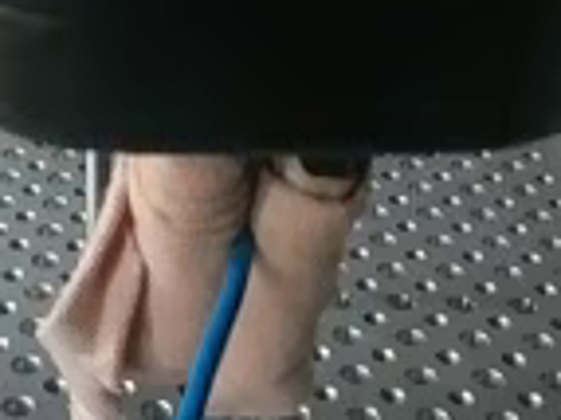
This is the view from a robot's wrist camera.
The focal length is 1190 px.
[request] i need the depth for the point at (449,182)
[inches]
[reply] Looks like 19 inches.
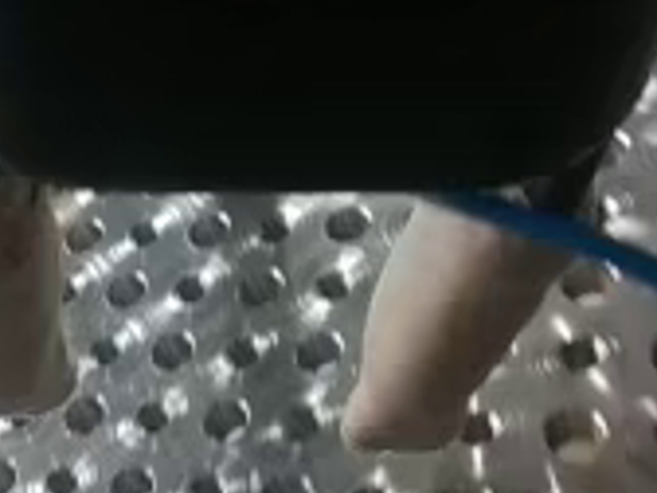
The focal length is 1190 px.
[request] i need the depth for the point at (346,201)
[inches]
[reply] Looks like 9 inches.
